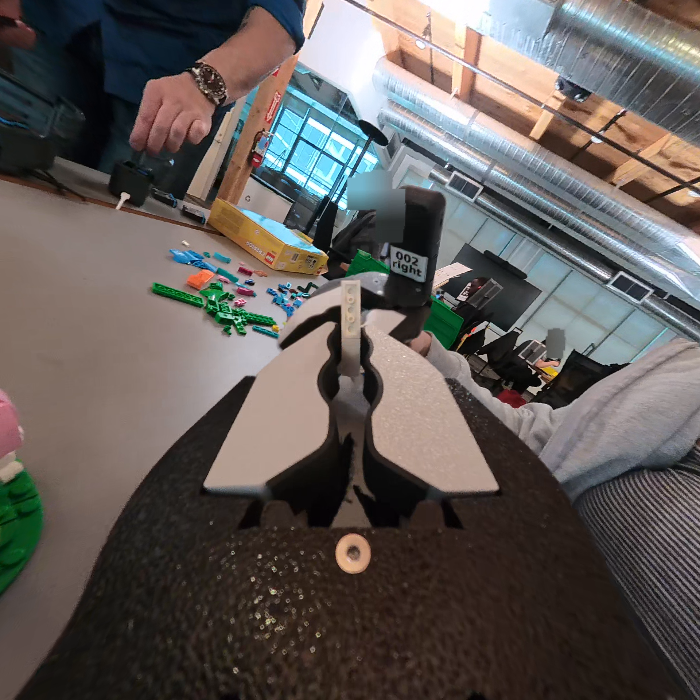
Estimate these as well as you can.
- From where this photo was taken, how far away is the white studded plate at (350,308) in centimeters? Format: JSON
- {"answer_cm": 11.9}
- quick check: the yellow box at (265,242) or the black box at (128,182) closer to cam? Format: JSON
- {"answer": "black box"}
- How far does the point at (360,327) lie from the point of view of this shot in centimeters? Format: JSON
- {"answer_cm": 12.1}
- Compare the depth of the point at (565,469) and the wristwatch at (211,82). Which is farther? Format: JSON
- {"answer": "wristwatch at (211,82)"}
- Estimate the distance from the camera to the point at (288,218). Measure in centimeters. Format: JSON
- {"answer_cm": 486.0}
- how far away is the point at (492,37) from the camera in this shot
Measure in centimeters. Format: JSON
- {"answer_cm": 223.0}
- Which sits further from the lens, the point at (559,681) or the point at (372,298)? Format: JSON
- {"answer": "point at (372,298)"}
